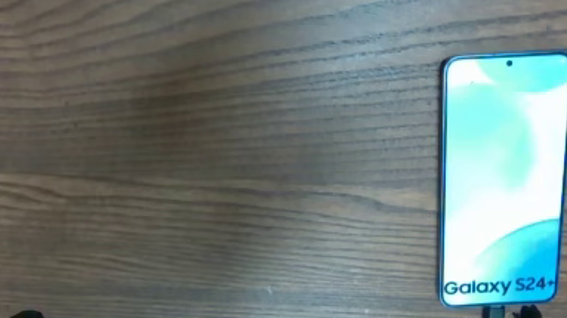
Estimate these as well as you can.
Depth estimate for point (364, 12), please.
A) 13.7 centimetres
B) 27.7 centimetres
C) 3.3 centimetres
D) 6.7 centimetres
B
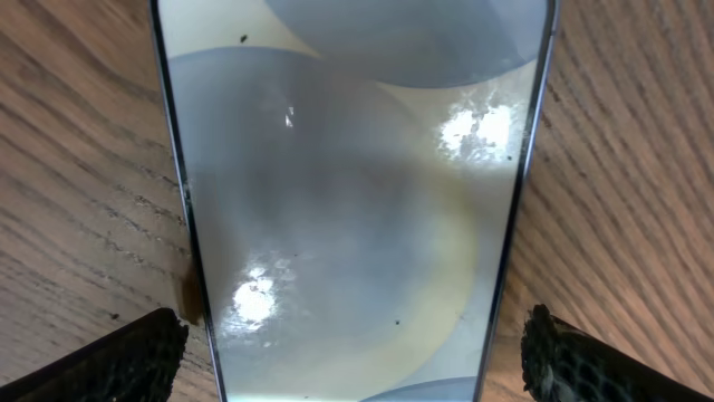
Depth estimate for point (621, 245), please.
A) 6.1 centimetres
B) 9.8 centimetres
B
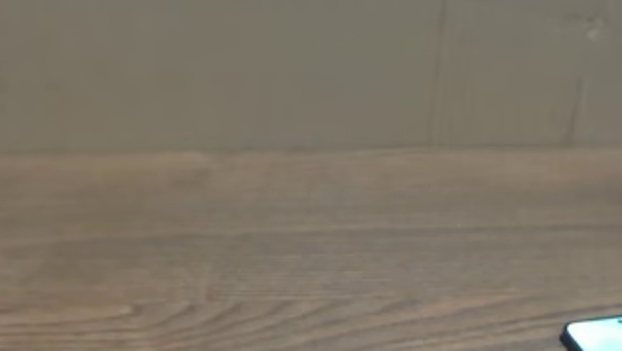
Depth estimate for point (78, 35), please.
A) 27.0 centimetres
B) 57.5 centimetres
B
